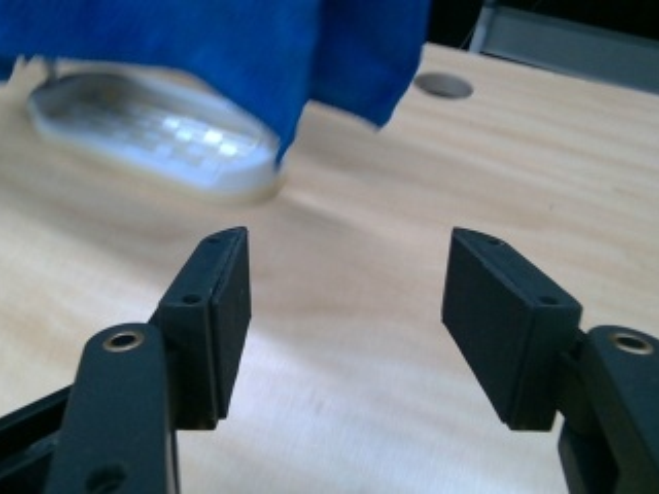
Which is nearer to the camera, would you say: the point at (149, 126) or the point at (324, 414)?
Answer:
point at (324, 414)
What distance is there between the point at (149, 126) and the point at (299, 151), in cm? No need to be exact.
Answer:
9
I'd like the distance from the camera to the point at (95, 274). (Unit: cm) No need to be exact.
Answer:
20
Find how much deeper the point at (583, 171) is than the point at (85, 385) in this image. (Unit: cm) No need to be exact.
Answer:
24
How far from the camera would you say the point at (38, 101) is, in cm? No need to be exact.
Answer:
26
